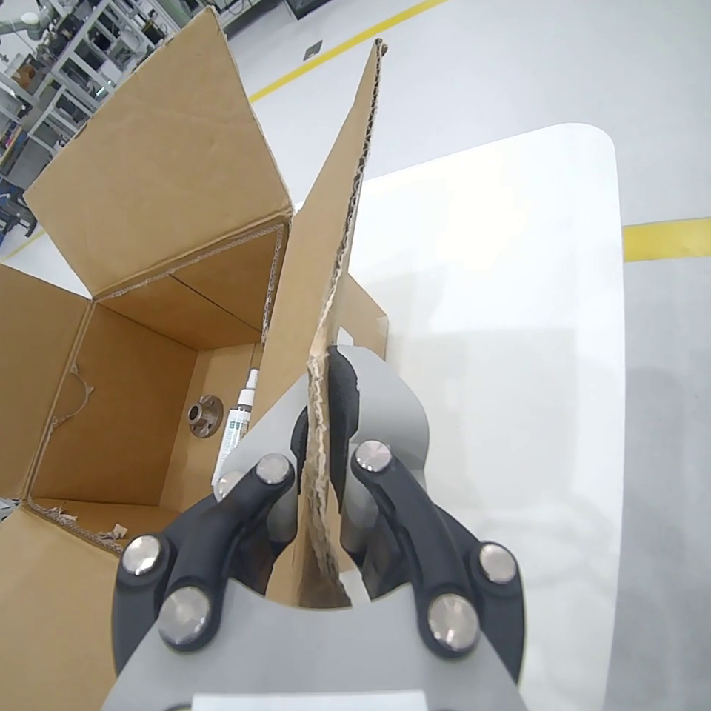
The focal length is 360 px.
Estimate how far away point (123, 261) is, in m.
0.349
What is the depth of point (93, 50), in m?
3.690
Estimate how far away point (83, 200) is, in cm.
31.8
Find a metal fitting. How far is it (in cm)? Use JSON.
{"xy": [203, 416], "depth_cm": 44.5}
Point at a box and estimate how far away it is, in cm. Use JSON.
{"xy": [125, 384], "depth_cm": 43.6}
